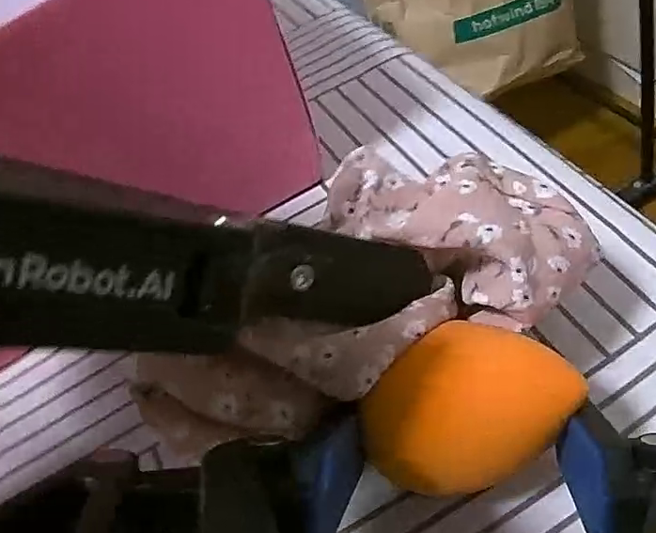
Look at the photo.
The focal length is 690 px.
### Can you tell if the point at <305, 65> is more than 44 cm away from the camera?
no

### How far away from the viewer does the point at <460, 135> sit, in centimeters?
~26.1 cm

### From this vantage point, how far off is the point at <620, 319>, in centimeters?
~18.7 cm

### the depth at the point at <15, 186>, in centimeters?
~9.3 cm

